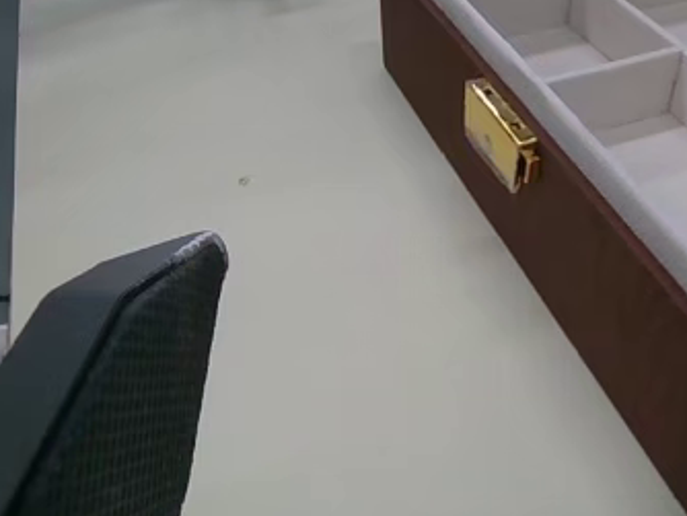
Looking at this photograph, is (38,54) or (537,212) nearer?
(537,212)

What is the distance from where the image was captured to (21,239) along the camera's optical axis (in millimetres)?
263

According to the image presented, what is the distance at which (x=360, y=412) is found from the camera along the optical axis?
20.6 centimetres

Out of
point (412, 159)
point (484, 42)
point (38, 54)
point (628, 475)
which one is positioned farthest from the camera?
point (38, 54)

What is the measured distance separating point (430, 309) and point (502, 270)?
0.03 meters

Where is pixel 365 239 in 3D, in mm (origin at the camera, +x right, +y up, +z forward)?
(7, 6, 252)

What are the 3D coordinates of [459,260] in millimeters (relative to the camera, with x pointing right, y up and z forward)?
(35, -1, 241)

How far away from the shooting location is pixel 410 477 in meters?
0.19

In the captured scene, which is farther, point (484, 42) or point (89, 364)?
point (484, 42)

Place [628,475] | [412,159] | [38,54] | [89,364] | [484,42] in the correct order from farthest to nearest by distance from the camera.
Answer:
[38,54] → [412,159] → [484,42] → [628,475] → [89,364]

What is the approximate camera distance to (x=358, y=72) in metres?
0.32

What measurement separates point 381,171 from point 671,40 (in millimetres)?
111

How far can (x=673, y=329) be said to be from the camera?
16.3 centimetres

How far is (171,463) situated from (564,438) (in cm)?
13.1

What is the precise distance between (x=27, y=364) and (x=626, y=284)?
0.14m

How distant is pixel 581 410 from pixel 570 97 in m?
0.11

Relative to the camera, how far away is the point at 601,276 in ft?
0.61

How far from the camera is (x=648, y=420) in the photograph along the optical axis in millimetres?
182

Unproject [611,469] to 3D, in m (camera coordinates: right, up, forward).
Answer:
(0.063, -0.050, 0.187)

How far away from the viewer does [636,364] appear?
18.1 centimetres

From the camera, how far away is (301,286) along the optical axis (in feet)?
0.79

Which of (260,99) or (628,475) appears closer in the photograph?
(628,475)

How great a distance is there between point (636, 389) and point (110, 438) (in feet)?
0.47
